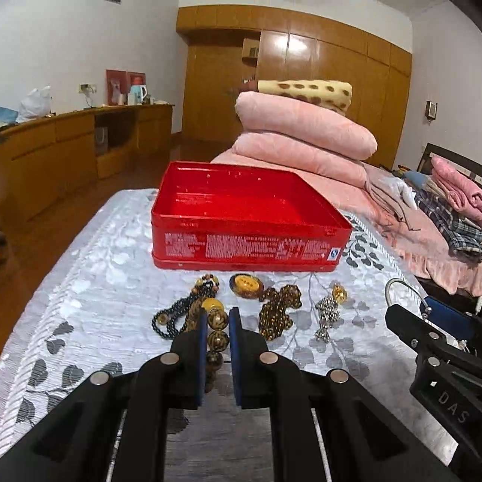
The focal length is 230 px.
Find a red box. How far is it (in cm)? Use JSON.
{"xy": [216, 224], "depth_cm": 23.1}
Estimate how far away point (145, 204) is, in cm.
38.8
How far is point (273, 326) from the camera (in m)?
0.205
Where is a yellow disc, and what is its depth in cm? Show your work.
Pixel: (245, 283)
Edges: (234, 280), (259, 285)
Apparent size = √((259 - 234)² + (285 - 280)²) = 25 px
Real size ≈ 2.7 cm
Depth = focal length × real size / apparent size = 230 × 2.7 / 25 = 24.8 cm
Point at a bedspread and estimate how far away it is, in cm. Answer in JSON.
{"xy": [85, 320], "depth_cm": 18.7}
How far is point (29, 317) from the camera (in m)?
0.172
